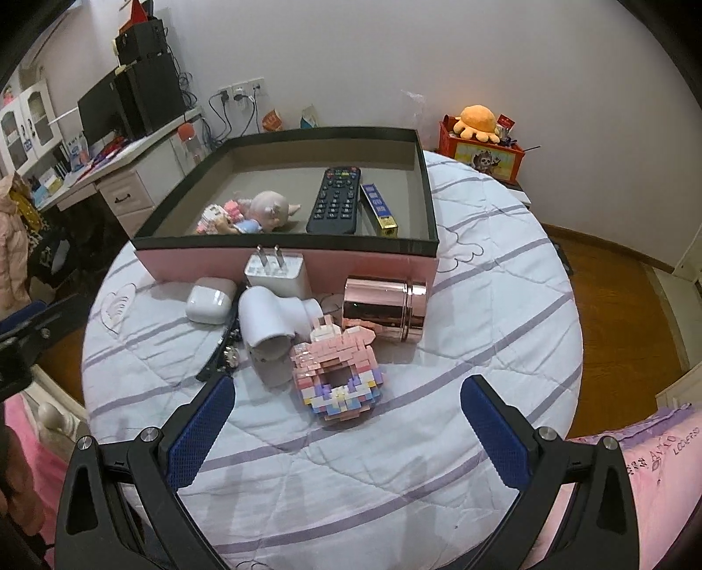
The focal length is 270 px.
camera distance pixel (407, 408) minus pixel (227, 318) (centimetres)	-4.9
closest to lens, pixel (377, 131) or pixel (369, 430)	pixel (369, 430)
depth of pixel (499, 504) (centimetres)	11.1
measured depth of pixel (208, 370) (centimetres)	17.4
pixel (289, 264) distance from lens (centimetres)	17.9
